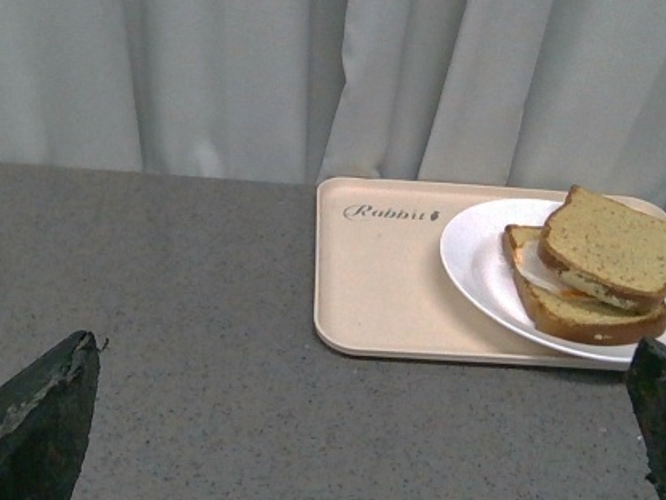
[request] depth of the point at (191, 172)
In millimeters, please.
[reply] The camera is 704 mm from the point at (191, 172).
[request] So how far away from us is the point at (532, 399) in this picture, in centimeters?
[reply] It's about 47.0 cm away.
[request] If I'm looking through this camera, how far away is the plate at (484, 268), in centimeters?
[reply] The camera is 59.1 cm from the plate at (484, 268).
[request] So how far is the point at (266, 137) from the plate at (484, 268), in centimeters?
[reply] It comes to 26.2 cm.
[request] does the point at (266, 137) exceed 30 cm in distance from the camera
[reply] yes
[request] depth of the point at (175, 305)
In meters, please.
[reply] 0.520 m.
